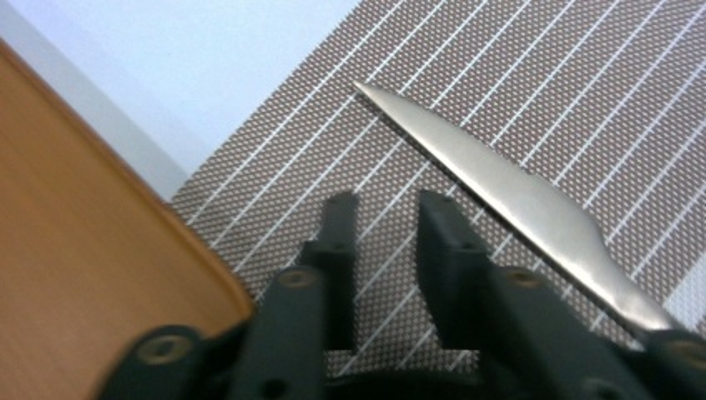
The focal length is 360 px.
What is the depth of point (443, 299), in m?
0.078
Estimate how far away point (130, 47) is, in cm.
14.7
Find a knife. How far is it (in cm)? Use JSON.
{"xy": [540, 212], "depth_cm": 12.3}
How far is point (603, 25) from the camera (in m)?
0.137
